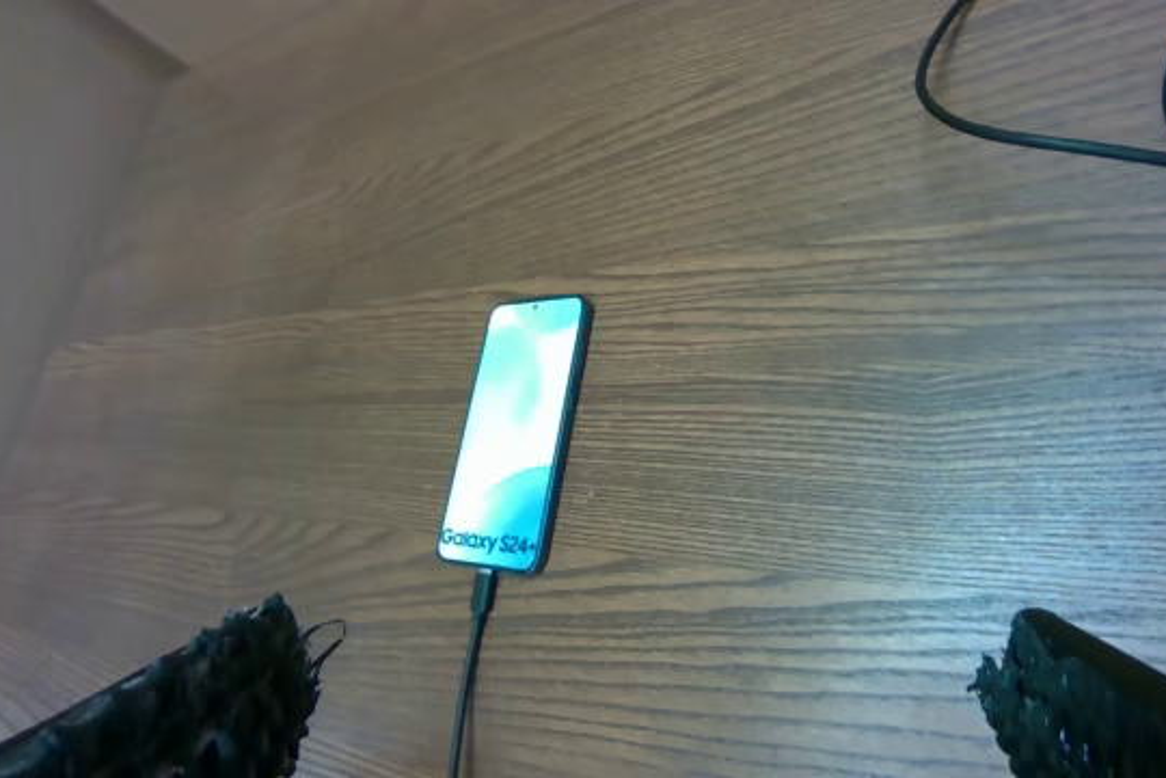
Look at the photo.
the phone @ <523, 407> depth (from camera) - 0.40 m.
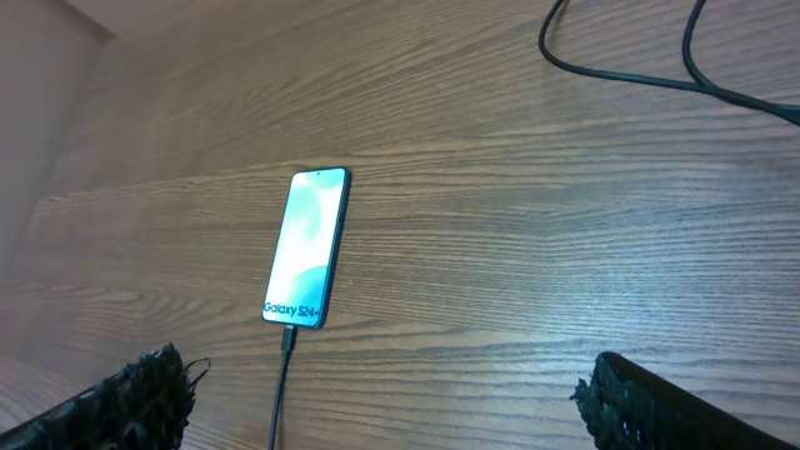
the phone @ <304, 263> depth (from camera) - 0.39 m.
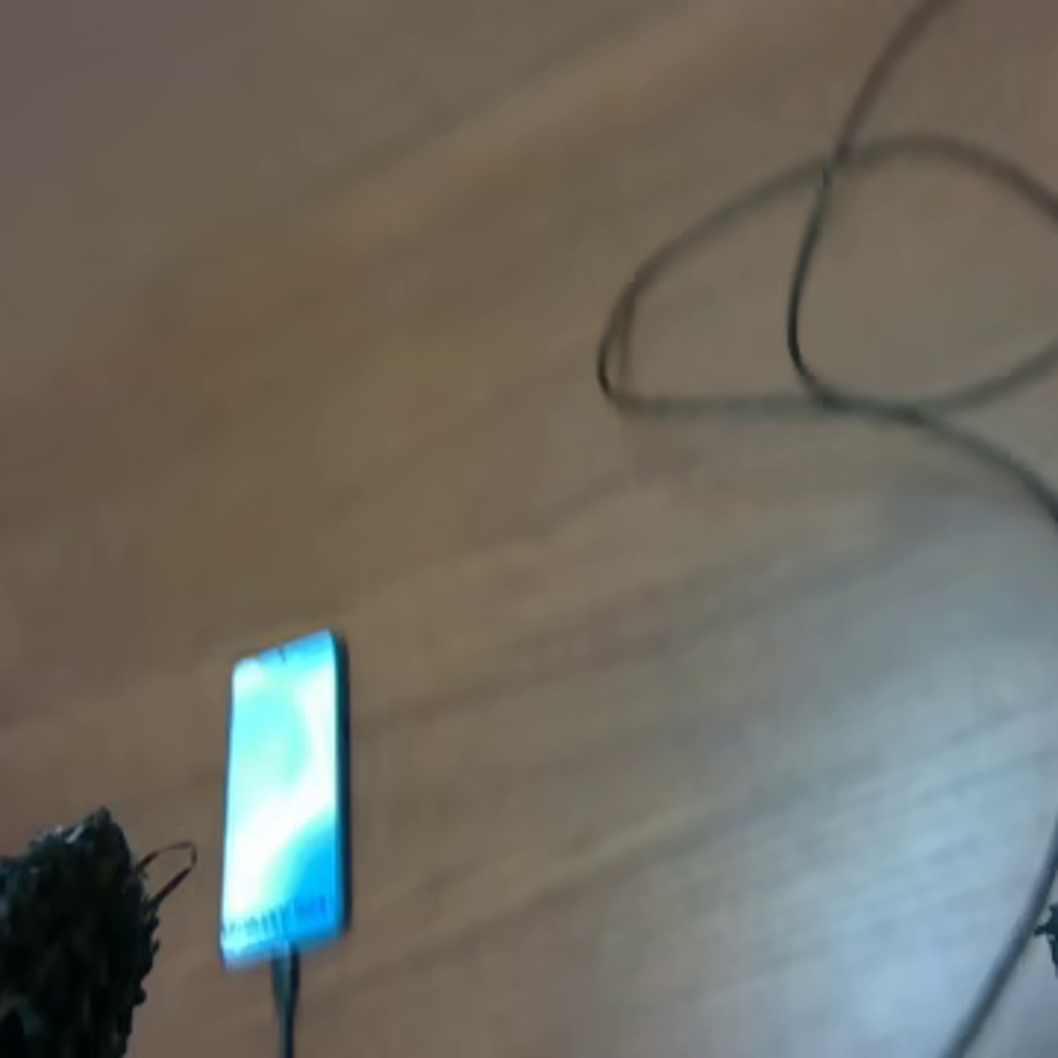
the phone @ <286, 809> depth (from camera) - 0.49 m.
